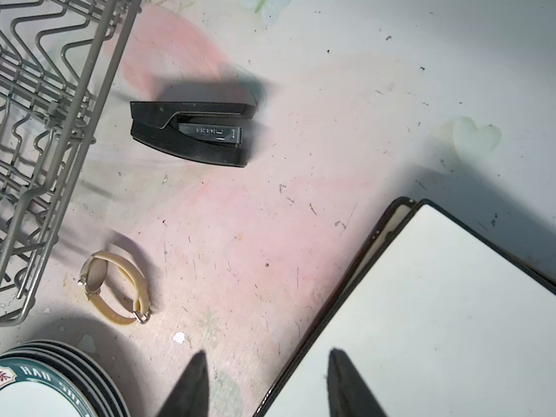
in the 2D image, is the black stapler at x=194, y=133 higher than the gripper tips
Yes.
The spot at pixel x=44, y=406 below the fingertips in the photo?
Yes.
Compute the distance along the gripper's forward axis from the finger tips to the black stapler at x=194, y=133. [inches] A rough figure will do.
7 in in the pointing direction.
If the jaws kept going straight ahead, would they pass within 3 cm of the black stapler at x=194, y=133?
no
